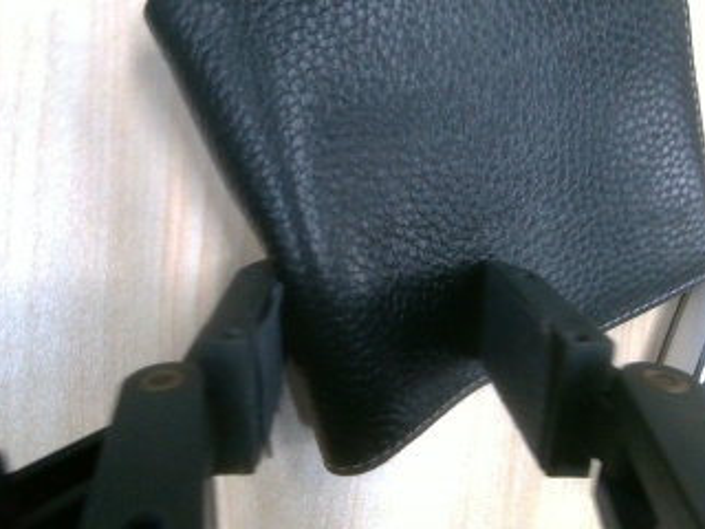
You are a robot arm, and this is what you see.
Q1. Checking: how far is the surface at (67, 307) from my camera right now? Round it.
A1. 0.10 meters

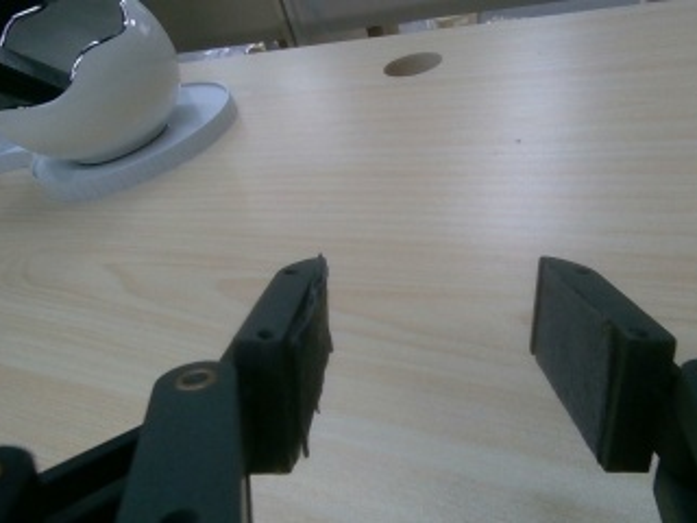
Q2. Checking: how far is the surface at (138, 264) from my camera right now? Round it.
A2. 0.27 meters

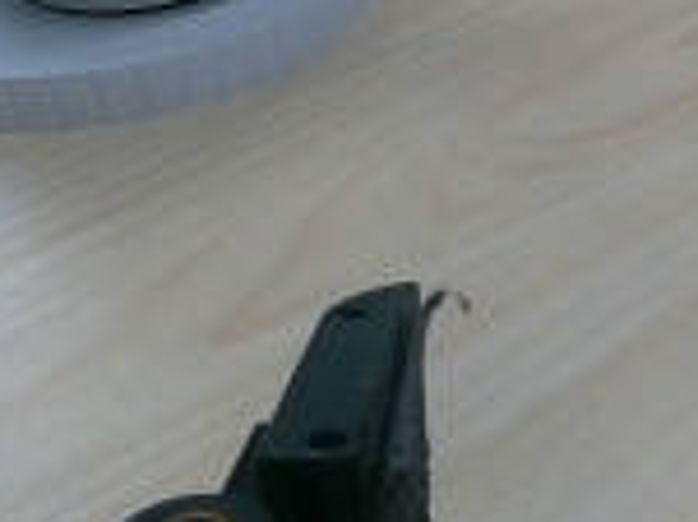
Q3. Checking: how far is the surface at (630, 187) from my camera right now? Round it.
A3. 0.23 meters

